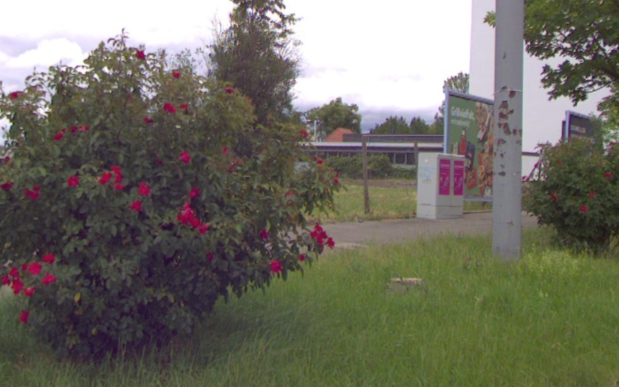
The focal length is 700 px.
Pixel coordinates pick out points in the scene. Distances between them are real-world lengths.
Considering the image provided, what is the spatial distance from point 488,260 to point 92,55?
19.6 ft

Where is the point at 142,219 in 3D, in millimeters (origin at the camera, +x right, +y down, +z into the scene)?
(-992, 158, 4091)

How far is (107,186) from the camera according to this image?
402cm

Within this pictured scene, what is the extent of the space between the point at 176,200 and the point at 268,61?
1921 inches

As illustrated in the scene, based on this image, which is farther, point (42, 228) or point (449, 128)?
point (449, 128)

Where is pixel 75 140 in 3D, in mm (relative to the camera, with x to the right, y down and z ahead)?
(-1468, -319, 4243)

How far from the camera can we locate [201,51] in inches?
1792

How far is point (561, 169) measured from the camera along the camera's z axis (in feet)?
36.9

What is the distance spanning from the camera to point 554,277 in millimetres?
8046

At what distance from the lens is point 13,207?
400 centimetres

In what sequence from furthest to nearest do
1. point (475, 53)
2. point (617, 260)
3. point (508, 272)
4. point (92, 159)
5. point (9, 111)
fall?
point (475, 53)
point (617, 260)
point (508, 272)
point (92, 159)
point (9, 111)

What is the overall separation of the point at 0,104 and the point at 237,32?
1694 inches

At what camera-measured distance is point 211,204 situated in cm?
429

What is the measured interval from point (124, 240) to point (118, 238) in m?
0.49

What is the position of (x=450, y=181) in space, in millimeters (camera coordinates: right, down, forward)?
(3250, -306, 18037)

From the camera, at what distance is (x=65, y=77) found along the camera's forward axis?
4.41 metres

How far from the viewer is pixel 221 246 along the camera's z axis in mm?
10502

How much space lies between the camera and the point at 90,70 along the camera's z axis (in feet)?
12.8

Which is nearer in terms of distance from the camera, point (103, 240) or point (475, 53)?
point (103, 240)

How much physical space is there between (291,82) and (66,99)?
47.7m

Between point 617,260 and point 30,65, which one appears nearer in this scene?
point 30,65

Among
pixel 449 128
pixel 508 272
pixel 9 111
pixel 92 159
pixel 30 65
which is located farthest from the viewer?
pixel 449 128

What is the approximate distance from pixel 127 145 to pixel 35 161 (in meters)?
0.60
